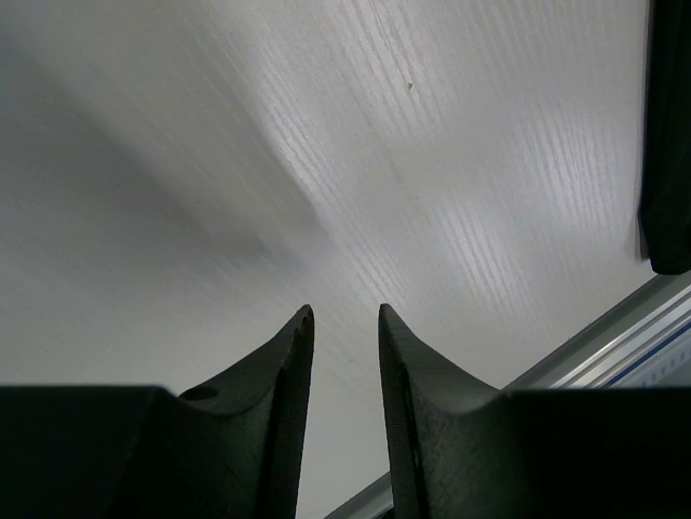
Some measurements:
Is it the point at 381,448 or the point at 129,295 that's farther from the camera? Use a full sentence.
Answer: Between the point at 381,448 and the point at 129,295, the greater distance from the camera belongs to the point at 381,448.
Estimate how far from the lens the point at 135,145 is. Use a full sentence.
Answer: The depth of the point at 135,145 is 0.131 m.
How far apart, point to point, are the point at 419,26 and the point at 381,448? Use a full sentence.
Answer: Measured in 3D, the distance from the point at 419,26 to the point at 381,448 is 0.253 m.
Which is the far one, the point at 499,236 or the point at 419,26? Use a full sentence.
Answer: Comparing the point at 419,26 and the point at 499,236, the more distant object is the point at 499,236.
